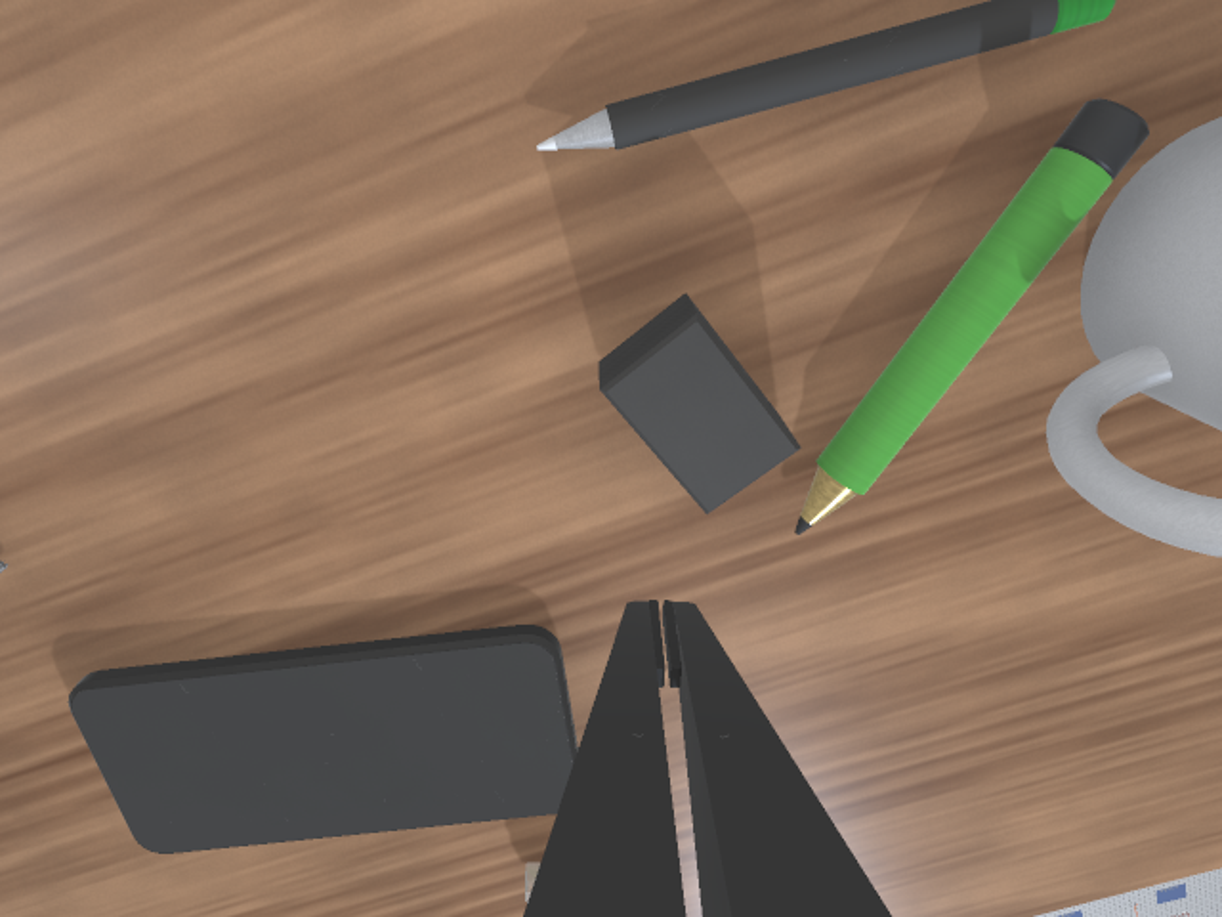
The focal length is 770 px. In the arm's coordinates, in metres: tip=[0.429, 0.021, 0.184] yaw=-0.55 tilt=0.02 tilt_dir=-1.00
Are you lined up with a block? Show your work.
Block: pixel (695, 405)
Where the gripper would land: (632, 418)
Offset right in the image ≈ 0.013 m
Offset up in the image ≈ 0.013 m
Image right, in the arm's axes = (cos(yaw), sin(yaw)) = (cos(-0.55), sin(-0.55)) = (0.853, -0.523)
Image up, in the arm's axes = (-sin(yaw), cos(yaw)) = (0.523, 0.853)
Move = offset right * image right + offset up * image up = 0.013 * (0.853, -0.523) + 0.013 * (0.523, 0.853) = (0.018, 0.004) m
Goal = tip + move = (0.429, 0.021) + (0.018, 0.004) = (0.447, 0.025) m
Distance to move = sqrt(0.018^2 + 0.004^2) = 0.018 m
Lined up (within 0.02 m)? 0.018 < 0.02, so yes
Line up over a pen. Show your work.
Pen: pixel (827, 69)
Where the gripper would land: (632, 418)
Offset right in the image ≈ 0.040 m
Offset up in the image ≈ 0.086 m
Image right, in the arm's axes = (cos(yaw), sin(yaw)) = (cos(-0.55), sin(-0.55)) = (0.853, -0.523)
Image up, in the arm's axes = (-sin(yaw), cos(yaw)) = (0.523, 0.853)
Move = offset right * image right + offset up * image up = 0.040 * (0.853, -0.523) + 0.086 * (0.523, 0.853) = (0.079, 0.052) m
Goal = tip + move = (0.429, 0.021) + (0.079, 0.052) = (0.508, 0.073) m
Distance to move = sqrt(0.079^2 + 0.052^2) = 0.095 m
Already lined up (within 0.02 m)? 0.095 >= 0.02, so no
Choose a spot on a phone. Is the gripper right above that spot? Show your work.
Phone: pixel (333, 738)
Where the gripper would land: (632, 418)
Offset right in the image ≈ -0.091 m
Offset up in the image ≈ -0.105 m
Image right, in the arm's axes = (cos(yaw), sin(yaw)) = (cos(-0.55), sin(-0.55)) = (0.853, -0.523)
Image up, in the arm's axes = (-sin(yaw), cos(yaw)) = (0.523, 0.853)
Move = offset right * image right + offset up * image up = -0.091 * (0.853, -0.523) + (-0.105) * (0.523, 0.853) = (-0.133, -0.042) m
Goal = tip + move = (0.429, 0.021) + (-0.133, -0.042) = (0.296, -0.021) m
Distance to move = sqrt((-0.133)^2 + (-0.042)^2) = 0.139 m
Lined up (within 0.02 m)? 0.139 >= 0.02, so no
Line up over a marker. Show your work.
Marker: pixel (976, 300)
Where the gripper would land: (632, 418)
Offset right in the image ≈ 0.081 m
Offset up in the image ≈ 0.037 m
Image right, in the arm's axes = (cos(yaw), sin(yaw)) = (cos(-0.55), sin(-0.55)) = (0.853, -0.523)
Image up, in the arm's axes = (-sin(yaw), cos(yaw)) = (0.523, 0.853)
Move = offset right * image right + offset up * image up = 0.081 * (0.853, -0.523) + 0.037 * (0.523, 0.853) = (0.088, -0.011) m
Goal = tip + move = (0.429, 0.021) + (0.088, -0.011) = (0.517, 0.010) m
Distance to move = sqrt(0.088^2 + (-0.011)^2) = 0.089 m
Already lined up (within 0.02 m)? 0.089 >= 0.02, so no
